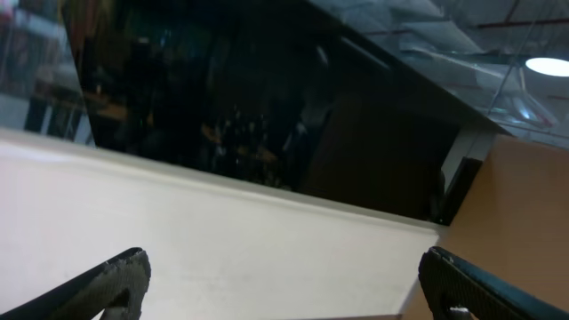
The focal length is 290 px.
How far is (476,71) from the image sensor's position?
221.5 cm

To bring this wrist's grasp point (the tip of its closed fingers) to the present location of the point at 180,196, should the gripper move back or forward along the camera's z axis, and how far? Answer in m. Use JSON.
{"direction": "forward", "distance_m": 0.495}

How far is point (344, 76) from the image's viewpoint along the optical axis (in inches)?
39.33

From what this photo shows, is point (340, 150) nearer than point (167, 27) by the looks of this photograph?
No

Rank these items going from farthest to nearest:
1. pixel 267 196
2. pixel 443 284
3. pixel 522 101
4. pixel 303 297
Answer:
pixel 522 101 → pixel 303 297 → pixel 267 196 → pixel 443 284

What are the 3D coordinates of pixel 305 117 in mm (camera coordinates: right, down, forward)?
(61, -145, 982)

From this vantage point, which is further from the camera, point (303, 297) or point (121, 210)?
point (303, 297)

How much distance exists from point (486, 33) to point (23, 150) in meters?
2.726

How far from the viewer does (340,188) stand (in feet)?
3.466

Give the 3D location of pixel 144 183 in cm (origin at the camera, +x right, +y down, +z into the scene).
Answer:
(-27.4, 4.4, 55.2)

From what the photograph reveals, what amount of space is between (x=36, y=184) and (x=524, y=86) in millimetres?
2966

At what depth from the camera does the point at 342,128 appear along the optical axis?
1030mm

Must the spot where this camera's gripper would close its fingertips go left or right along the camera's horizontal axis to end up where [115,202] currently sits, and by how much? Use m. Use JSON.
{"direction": "left", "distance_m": 0.322}

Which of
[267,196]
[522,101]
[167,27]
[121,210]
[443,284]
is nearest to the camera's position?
[443,284]

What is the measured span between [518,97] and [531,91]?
9.1 centimetres

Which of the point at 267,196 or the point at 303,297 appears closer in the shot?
the point at 267,196

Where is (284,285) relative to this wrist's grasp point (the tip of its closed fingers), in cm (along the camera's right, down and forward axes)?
(-0.6, 31.7, 71.1)

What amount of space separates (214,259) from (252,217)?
13.3 centimetres

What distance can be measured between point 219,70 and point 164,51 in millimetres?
152

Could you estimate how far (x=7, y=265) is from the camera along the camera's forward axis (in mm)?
493

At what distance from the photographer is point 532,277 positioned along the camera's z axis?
30.89 inches

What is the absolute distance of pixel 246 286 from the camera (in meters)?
0.747

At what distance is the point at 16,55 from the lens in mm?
571

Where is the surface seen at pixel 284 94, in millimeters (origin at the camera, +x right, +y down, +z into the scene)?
(-8, -214, 939)

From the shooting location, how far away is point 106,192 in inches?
20.69

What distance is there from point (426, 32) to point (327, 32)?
1385 mm

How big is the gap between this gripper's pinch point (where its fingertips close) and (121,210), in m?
0.555
